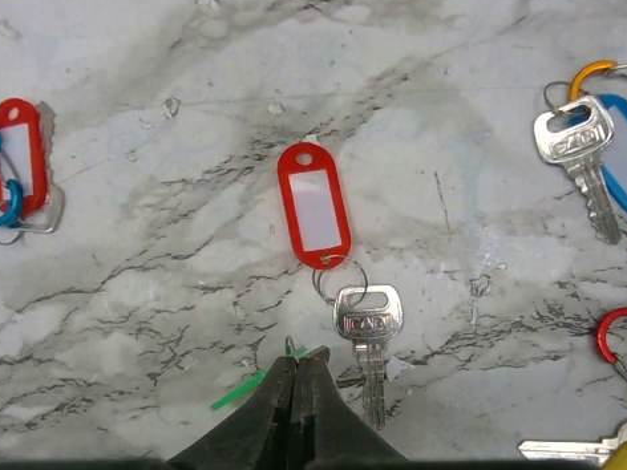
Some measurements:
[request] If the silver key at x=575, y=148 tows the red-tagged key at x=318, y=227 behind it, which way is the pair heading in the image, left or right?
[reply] Right
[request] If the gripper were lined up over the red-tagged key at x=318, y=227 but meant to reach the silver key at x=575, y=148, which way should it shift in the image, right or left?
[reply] Right
